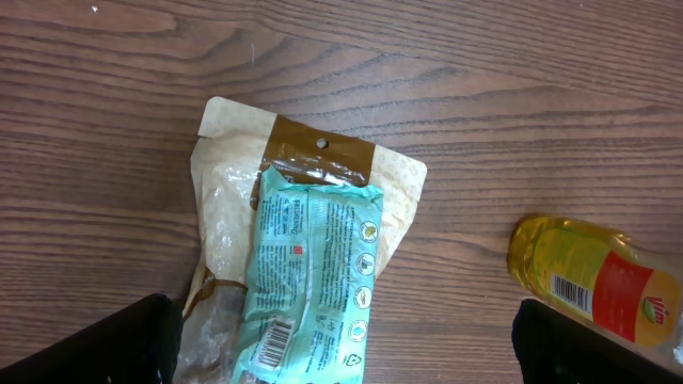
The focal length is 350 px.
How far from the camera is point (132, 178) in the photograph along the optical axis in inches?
8.62

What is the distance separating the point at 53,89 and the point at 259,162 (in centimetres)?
13.0

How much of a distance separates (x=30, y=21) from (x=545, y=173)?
0.35 meters

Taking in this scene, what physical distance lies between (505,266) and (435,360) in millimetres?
93

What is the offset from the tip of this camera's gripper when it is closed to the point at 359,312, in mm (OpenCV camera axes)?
(11, 34, 102)

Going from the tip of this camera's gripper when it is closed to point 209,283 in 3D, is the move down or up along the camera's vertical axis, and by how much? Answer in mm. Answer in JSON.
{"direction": "down", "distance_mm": 20}

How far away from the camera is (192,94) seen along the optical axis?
0.22 metres

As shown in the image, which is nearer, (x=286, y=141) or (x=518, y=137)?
(x=286, y=141)

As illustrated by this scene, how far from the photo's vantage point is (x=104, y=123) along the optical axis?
212mm

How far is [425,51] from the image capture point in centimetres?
23.9

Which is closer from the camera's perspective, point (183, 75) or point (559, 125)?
point (183, 75)

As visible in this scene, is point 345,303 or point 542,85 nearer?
point 345,303

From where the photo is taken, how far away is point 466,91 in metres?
0.25

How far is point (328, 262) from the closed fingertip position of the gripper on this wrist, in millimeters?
106

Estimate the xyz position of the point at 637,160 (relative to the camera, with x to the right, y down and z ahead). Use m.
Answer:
(0.242, -0.027, 0.281)

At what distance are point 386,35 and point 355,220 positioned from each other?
5.01 inches

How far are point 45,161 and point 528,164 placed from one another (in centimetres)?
32.9

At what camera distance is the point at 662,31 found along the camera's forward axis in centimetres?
26.7

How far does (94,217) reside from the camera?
21.8 cm

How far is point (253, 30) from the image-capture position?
0.22 m

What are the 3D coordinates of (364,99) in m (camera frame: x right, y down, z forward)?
(0.015, -0.064, 0.237)

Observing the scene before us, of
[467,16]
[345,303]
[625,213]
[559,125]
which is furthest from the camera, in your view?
[625,213]

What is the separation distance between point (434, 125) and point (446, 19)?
0.07 metres

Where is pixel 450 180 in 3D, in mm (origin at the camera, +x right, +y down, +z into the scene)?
(80, -9, 256)

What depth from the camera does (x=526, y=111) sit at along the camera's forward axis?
258 mm

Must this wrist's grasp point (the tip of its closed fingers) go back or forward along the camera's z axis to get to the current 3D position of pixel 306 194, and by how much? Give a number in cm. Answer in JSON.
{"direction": "forward", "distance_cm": 10.6}

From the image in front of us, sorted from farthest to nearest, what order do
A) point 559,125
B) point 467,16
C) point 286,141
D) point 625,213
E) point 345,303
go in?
1. point 625,213
2. point 559,125
3. point 467,16
4. point 286,141
5. point 345,303
